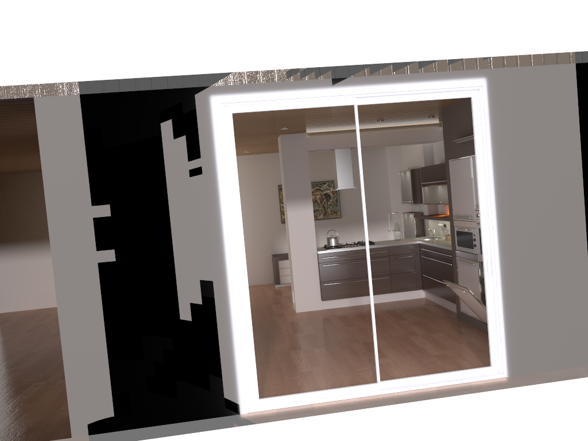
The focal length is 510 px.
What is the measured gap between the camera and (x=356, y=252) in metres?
7.75

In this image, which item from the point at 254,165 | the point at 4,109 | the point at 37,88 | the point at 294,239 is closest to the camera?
the point at 37,88

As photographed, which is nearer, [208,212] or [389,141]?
[208,212]

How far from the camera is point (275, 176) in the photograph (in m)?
10.6

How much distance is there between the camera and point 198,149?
411cm

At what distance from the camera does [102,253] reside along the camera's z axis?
4.04 m

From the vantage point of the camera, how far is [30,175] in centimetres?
1000

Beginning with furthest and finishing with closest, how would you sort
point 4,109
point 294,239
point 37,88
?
point 294,239 > point 4,109 > point 37,88

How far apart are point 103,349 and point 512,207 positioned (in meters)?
3.63

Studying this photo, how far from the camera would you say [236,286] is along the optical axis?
418 cm

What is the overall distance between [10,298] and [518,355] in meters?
9.37

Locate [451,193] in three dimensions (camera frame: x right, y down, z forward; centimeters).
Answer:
(199, -35, 646)

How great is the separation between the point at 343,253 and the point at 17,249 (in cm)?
659

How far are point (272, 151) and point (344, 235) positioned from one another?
234cm

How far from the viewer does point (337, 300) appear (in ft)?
25.6

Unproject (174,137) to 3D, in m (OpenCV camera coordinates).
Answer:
(-0.95, -0.66, 4.08)

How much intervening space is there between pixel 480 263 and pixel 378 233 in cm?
501

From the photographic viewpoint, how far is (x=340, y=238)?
35.4 ft

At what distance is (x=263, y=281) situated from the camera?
10623mm

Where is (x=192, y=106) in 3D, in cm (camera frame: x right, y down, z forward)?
(-82, -91, 409)

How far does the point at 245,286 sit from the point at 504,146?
253cm

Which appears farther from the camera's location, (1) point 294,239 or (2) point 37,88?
(1) point 294,239

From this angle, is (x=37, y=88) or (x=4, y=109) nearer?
(x=37, y=88)
